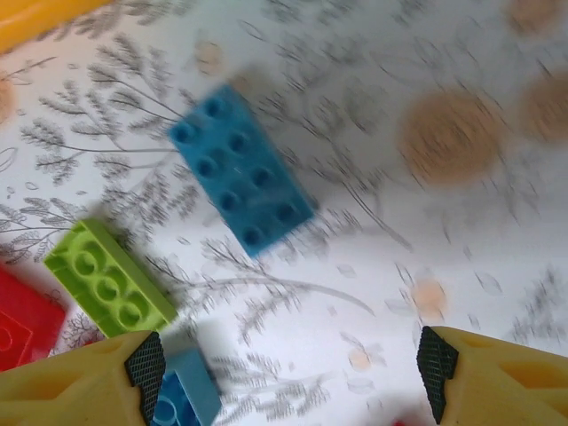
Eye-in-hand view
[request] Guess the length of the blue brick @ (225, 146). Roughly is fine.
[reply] 0.06 m
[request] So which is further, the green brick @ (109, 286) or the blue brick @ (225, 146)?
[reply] The green brick
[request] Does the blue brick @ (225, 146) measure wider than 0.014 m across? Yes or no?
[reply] Yes
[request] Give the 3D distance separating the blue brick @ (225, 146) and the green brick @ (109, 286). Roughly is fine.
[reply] 0.09 m
